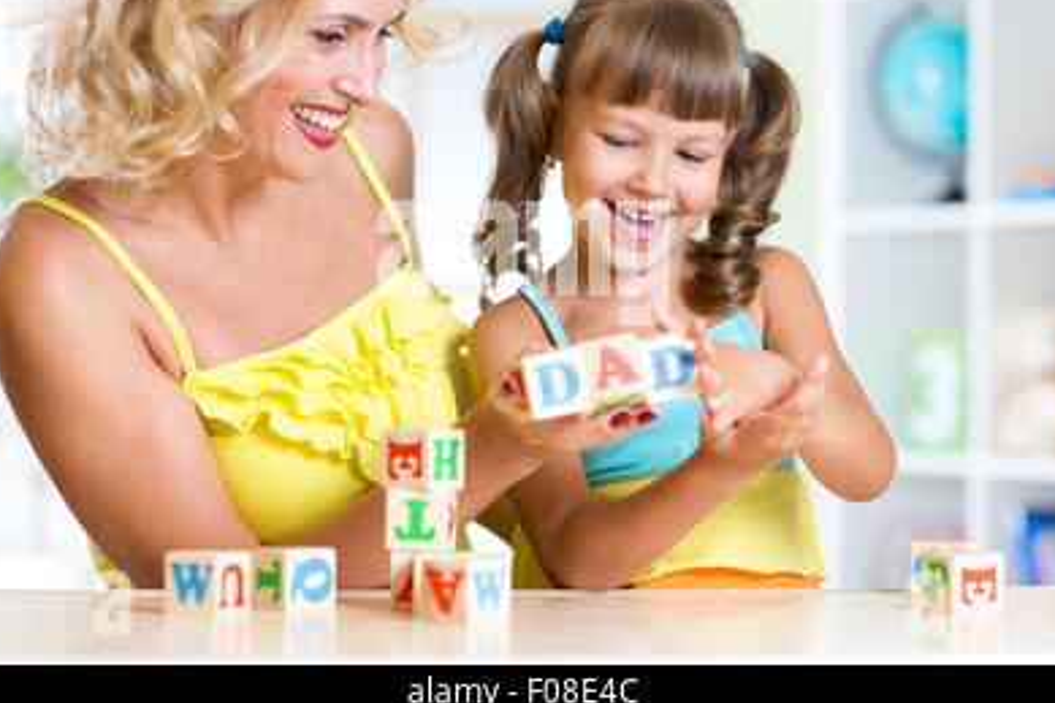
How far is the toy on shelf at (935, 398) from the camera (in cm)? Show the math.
Endpoints: (937, 332), (937, 451)
True span ≈ 23.7 cm
Span in the image = 451 − 332 = 119 px
Focal length ≈ 1590 px
Distance = focal length × true span ÷ span in the image = 1590 × 23.7 ÷ 119 = 316.7 cm
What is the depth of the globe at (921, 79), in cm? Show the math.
Endpoints: (922, 13), (922, 155)
True span ≈ 28.8 cm
Span in the image = 155 − 13 = 142 px
Distance = focal length × true span ÷ span in the image = 1590 × 28.8 ÷ 142 = 322.5 cm
